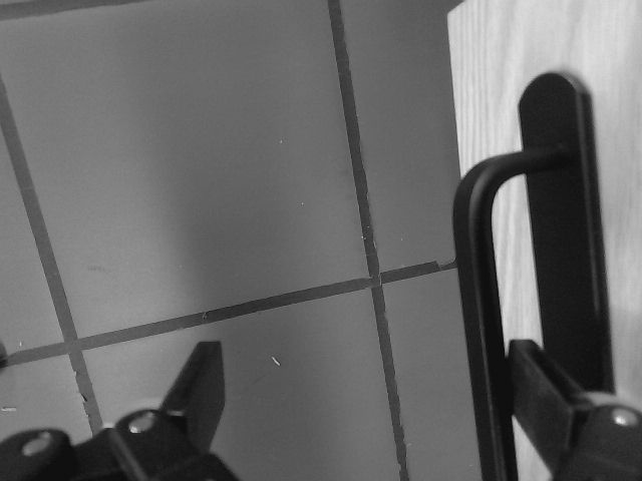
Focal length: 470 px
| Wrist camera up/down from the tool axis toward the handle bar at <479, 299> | up |
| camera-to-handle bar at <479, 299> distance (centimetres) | 13.6 |
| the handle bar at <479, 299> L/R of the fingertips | right |
